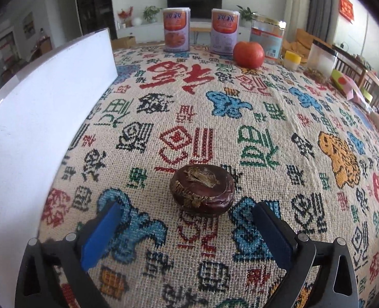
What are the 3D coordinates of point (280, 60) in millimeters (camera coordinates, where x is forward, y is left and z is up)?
(312, -237, 245)

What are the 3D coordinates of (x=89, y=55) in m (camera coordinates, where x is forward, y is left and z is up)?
(0.153, 0.135, 0.135)

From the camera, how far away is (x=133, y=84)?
0.748ft

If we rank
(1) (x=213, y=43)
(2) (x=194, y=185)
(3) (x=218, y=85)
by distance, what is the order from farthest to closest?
(1) (x=213, y=43), (3) (x=218, y=85), (2) (x=194, y=185)

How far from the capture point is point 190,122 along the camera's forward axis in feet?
0.555

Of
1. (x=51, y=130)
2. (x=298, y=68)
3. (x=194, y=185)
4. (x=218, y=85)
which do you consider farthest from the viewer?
(x=298, y=68)

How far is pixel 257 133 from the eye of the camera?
0.161 metres

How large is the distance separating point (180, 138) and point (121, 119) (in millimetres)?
78

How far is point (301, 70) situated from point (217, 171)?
0.465 m

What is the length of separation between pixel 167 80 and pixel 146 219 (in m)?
0.207

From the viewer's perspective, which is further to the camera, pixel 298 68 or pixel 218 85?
pixel 298 68

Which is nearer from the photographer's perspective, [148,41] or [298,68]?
[298,68]

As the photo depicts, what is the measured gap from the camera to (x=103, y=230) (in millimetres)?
74

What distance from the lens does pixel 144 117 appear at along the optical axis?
17.4 cm

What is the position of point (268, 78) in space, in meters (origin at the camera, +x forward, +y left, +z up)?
(0.257, -0.156, 0.148)

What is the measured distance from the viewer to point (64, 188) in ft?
0.383

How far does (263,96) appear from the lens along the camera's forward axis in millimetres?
211

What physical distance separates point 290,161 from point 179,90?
0.543 ft

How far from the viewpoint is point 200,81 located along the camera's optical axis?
230 millimetres

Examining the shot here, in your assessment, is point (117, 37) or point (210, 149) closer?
point (210, 149)

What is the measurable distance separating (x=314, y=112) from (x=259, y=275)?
0.821 ft

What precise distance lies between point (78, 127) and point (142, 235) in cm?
15.6

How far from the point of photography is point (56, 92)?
114mm
